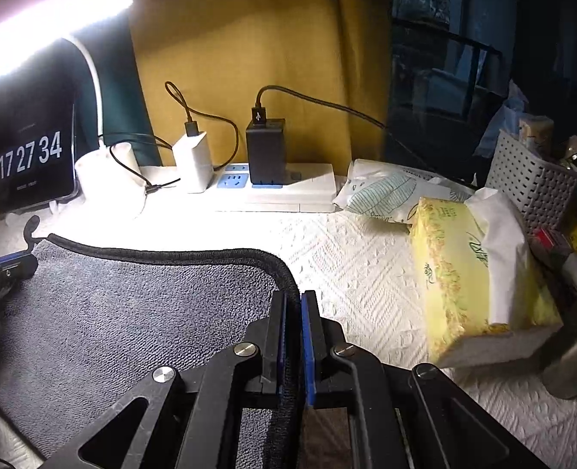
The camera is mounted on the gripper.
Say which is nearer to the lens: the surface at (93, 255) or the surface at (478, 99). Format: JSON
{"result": "surface at (93, 255)"}
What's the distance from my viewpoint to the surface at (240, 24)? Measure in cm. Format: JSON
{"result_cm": 20.5}
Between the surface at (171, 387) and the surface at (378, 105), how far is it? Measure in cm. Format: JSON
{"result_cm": 31.8}
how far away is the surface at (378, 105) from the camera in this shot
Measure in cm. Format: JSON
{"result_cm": 27.1}
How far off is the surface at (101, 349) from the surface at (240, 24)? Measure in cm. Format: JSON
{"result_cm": 30.2}
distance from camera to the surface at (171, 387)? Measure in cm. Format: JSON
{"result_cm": 5.8}
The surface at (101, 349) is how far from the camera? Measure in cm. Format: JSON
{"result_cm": 12.0}
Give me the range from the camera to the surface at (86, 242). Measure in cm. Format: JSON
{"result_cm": 25.5}
